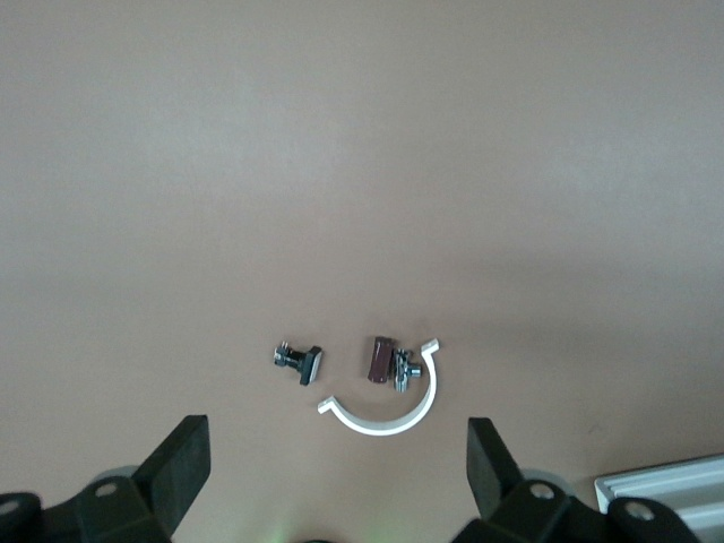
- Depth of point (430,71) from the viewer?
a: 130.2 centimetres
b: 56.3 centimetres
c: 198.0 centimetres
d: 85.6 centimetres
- b
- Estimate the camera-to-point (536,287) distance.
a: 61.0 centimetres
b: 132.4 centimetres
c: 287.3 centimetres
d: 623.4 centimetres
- a
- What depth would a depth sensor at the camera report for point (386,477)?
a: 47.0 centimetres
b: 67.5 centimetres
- b
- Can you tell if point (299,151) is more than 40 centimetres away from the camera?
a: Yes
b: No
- a
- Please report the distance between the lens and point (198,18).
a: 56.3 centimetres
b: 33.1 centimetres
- a
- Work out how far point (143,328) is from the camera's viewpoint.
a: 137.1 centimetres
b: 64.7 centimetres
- b
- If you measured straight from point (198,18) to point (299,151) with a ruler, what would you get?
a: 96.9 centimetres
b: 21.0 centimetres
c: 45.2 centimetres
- b
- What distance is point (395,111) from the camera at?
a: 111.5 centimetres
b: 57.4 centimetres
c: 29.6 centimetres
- b
